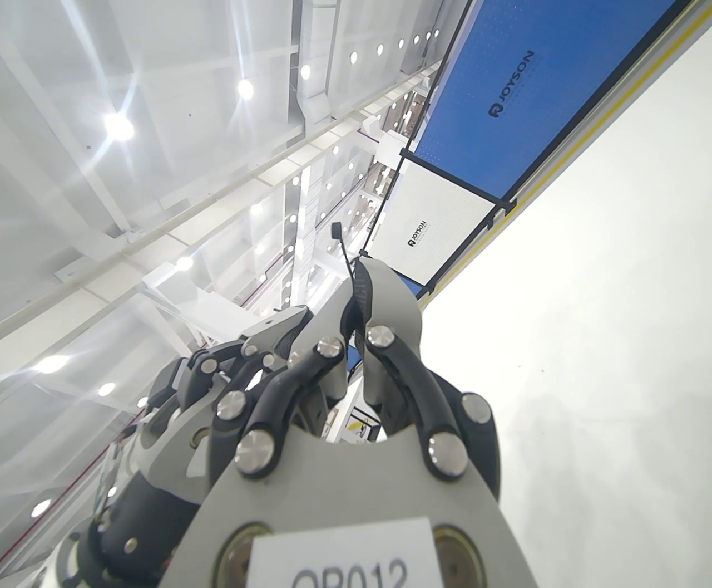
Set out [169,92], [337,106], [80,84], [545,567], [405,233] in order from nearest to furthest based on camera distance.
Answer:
1. [545,567]
2. [405,233]
3. [80,84]
4. [169,92]
5. [337,106]

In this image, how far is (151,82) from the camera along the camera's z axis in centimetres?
481.5

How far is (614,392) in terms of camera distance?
15.4cm

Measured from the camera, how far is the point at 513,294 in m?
0.314

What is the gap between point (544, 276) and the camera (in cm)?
27.5

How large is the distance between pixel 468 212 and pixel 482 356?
246.5 cm

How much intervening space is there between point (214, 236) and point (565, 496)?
7.701 m

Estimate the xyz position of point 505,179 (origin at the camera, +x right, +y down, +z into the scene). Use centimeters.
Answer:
(126.9, -89.6, 217.4)

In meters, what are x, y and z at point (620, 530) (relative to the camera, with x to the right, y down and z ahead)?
(0.125, 0.119, 0.119)

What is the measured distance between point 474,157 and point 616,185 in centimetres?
225.7

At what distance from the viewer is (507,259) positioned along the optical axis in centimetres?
38.5

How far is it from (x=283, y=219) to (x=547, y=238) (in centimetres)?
893.8

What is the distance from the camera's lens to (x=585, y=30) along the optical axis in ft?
4.683

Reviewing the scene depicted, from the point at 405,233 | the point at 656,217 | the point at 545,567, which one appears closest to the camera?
the point at 545,567

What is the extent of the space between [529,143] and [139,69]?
6.721 m

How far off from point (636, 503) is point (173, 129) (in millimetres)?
7670

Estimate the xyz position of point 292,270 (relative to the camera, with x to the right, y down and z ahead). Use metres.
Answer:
(-2.511, -0.488, 9.584)

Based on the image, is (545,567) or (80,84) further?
(80,84)

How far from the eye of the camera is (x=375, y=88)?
9622 millimetres

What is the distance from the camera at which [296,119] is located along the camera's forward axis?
7927 mm

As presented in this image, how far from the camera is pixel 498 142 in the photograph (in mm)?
2016

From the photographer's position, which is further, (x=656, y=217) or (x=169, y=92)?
(x=169, y=92)

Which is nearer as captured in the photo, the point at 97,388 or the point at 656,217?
the point at 656,217
